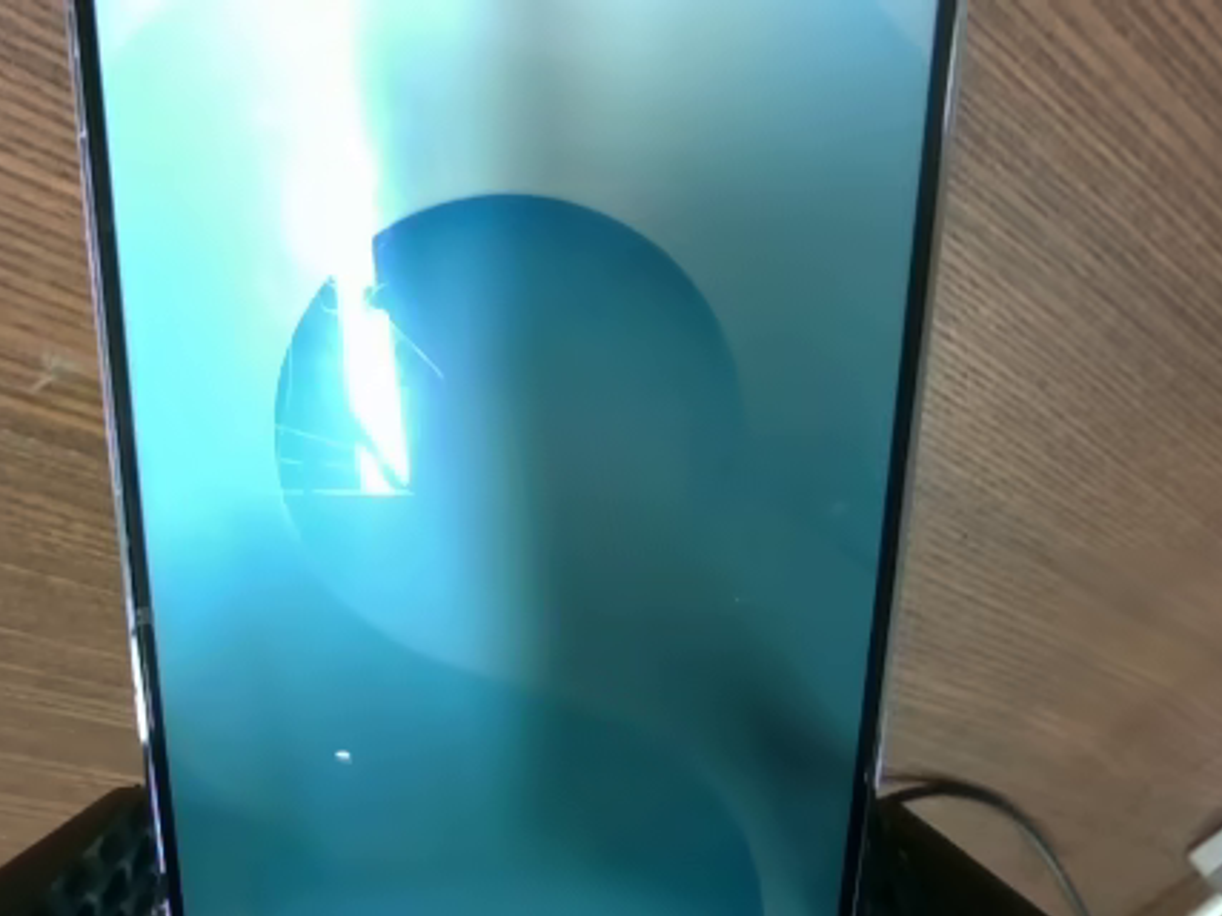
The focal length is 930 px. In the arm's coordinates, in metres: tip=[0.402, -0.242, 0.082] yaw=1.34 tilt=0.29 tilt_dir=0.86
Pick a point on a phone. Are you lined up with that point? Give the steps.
Phone: at (510, 516)
Where the gripper would land: (502, 846)
Offset right in the image ≈ 0.002 m
Offset up in the image ≈ 0.034 m
Image right, in the arm's axes = (cos(yaw), sin(yaw)) = (cos(1.34), sin(1.34)) = (0.229, 0.973)
Image up, in the arm's axes = (-sin(yaw), cos(yaw)) = (-0.973, 0.229)
Move = offset right × image right + offset up × image up = 0.002 × (0.229, 0.973) + 0.034 × (-0.973, 0.229) = (-0.033, 0.010) m
New position = tip + move = (0.402, -0.242) + (-0.033, 0.010) = (0.369, -0.232) m
Length of the move = √((-0.033)² + 0.010²) = 0.034 m
Lined up (within 0.02 m)? 0.034 ≥ 0.02, so no
